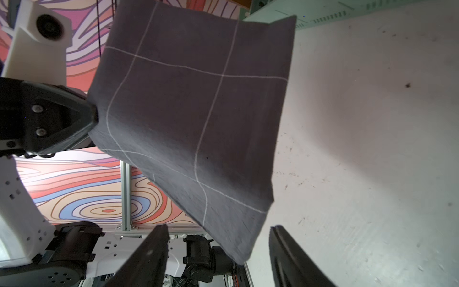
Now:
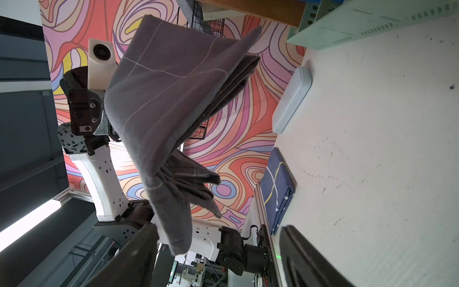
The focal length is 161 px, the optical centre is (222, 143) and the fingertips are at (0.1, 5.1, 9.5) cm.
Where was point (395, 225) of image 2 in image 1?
[359, 227]
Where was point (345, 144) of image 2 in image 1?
[304, 140]
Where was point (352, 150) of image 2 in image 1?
[312, 147]
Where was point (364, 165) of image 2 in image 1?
[324, 163]
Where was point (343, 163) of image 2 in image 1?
[303, 160]
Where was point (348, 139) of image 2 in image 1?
[306, 135]
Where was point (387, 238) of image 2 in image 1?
[352, 239]
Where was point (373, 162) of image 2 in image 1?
[333, 160]
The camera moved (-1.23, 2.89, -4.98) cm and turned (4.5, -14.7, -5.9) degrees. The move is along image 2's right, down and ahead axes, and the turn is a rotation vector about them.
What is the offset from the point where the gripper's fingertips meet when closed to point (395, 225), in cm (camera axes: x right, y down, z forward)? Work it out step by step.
In image 1: (359, 227)
Lens distortion: small
Without the rotation = (359, 227) rotated by (-4.5, 14.7, 5.9) degrees = (450, 298)
Disparity in y = 298 - 225 = 73 px
Pixels from centre = 298 - 143 = 155 px
Depth = (focal length * move down - pixels from centre * move ahead) / disparity = (161 * 2.89 - 155 * (-4.98)) / 73 = (465.29 - (-771.9)) / 73 = 1237.19 / 73 = 16.9 cm
Right of the camera ≈ 18.3 cm
Down from the camera ≈ 8.2 cm
Offset = (right, down, depth) - fingertips = (18.3, 8.2, 16.9) - (0.1, 5.1, 9.5) = (18.2, 3.1, 7.4) cm
Between the fingers? no
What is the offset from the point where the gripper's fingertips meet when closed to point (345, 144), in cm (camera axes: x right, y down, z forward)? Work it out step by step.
In image 1: (304, 140)
Lens distortion: small
Without the rotation = (304, 140) rotated by (-4.5, 14.7, 5.9) degrees = (365, 166)
Disparity in y = 166 - 144 = 22 px
Pixels from centre = 166 - 143 = 23 px
Depth = (focal length * move down - pixels from centre * move ahead) / disparity = (161 * 2.89 - 23 * (-4.98)) / 22 = (465.29 - (-114.54)) / 22 = 579.83 / 22 = 26.4 cm
Right of the camera ≈ 20.4 cm
Down from the camera ≈ 0.1 cm
Offset = (right, down, depth) - fingertips = (20.4, 0.1, 26.4) - (0.1, 5.1, 9.5) = (20.3, -5.0, 16.9) cm
Between the fingers? no
